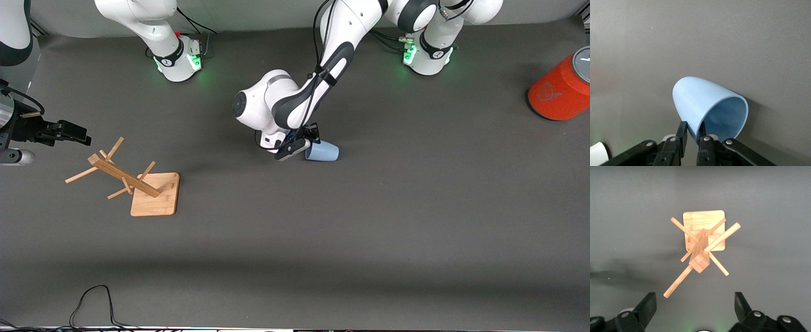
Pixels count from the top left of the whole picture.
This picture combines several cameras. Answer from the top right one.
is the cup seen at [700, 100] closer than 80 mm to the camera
No.
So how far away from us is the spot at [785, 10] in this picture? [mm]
Roughly 166 mm.
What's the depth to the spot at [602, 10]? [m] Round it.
Roughly 0.50 m.
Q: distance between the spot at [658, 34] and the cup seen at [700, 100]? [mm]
Somewhere around 234 mm.
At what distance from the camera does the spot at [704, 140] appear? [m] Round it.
Close to 0.12 m.
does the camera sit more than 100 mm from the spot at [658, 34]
Yes.
